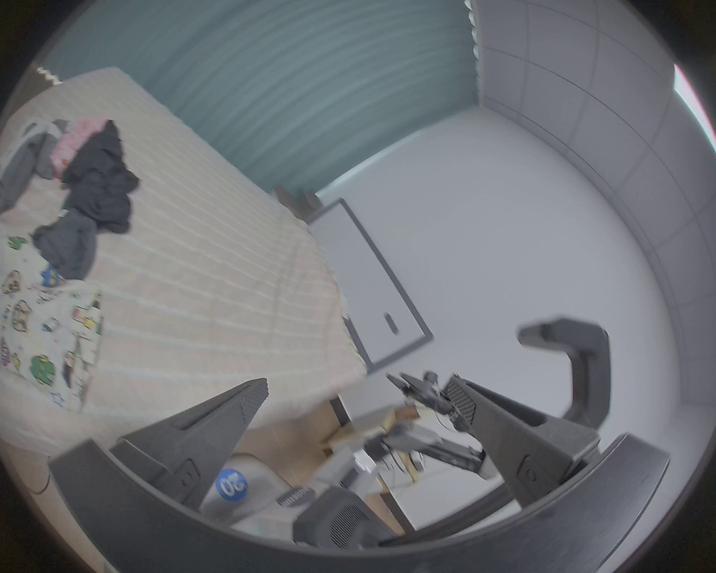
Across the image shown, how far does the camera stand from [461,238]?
1.26 m

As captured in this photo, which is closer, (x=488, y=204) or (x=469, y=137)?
(x=488, y=204)

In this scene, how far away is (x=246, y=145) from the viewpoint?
1206 millimetres

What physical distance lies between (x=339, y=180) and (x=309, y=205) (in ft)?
1.46

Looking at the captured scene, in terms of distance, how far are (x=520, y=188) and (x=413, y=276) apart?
121.0cm

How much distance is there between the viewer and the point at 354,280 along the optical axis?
142.9 cm

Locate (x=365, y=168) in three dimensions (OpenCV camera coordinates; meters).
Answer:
(0.083, -1.209, 1.794)

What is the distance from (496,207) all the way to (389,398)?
1.59 metres

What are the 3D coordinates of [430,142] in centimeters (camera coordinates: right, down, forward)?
(74.6, -147.6, 161.8)

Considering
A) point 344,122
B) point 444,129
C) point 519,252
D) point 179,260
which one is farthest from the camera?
point 444,129

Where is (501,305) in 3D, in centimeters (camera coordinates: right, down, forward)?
(91.3, 11.9, 105.2)

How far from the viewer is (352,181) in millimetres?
1794

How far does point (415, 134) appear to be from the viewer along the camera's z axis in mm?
1715

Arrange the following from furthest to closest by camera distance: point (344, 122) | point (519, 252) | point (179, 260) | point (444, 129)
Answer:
1. point (444, 129)
2. point (344, 122)
3. point (519, 252)
4. point (179, 260)

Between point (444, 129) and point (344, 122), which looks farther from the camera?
point (444, 129)

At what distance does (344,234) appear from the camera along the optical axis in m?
1.60

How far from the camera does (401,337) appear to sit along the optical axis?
120.2cm

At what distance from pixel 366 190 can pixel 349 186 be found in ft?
0.67

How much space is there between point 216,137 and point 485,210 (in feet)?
6.95

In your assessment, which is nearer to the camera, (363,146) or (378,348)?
(378,348)

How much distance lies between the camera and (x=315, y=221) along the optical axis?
1776 mm

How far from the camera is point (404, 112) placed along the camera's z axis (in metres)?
1.44

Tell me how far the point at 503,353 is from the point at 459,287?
20.07 inches
